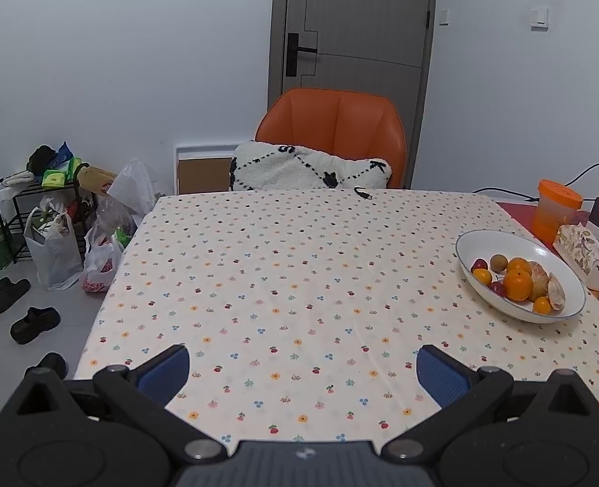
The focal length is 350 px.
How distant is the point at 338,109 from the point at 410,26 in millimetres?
1018

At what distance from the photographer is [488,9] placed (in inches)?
43.06

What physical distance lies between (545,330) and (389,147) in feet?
2.478

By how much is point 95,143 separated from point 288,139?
3.962 ft

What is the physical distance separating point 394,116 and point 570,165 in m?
0.630

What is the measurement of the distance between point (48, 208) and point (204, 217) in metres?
1.464

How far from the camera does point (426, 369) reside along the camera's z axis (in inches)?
4.79

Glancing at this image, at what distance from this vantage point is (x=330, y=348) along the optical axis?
31.7cm

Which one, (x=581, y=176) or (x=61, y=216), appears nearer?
(x=581, y=176)

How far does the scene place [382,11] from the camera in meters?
1.489

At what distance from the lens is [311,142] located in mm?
1077

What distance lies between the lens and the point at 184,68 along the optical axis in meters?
1.510

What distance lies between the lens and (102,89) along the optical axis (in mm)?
1457

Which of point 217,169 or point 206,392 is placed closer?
point 206,392

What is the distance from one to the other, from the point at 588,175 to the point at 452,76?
929mm

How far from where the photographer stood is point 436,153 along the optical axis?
1.709 meters

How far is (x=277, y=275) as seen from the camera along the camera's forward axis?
418mm

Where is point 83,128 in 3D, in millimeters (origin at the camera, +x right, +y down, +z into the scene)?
(-1157, -637, 1526)

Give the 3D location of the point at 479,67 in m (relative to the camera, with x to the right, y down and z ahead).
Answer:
(0.800, -0.810, 1.258)

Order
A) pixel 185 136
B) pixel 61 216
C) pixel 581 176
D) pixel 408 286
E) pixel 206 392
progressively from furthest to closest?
1. pixel 185 136
2. pixel 61 216
3. pixel 581 176
4. pixel 408 286
5. pixel 206 392

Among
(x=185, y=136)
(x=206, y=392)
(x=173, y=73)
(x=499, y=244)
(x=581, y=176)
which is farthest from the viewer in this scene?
(x=185, y=136)

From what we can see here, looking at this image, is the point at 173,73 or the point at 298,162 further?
the point at 173,73

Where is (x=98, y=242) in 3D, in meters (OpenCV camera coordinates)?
(-1.003, -0.021, 1.521)
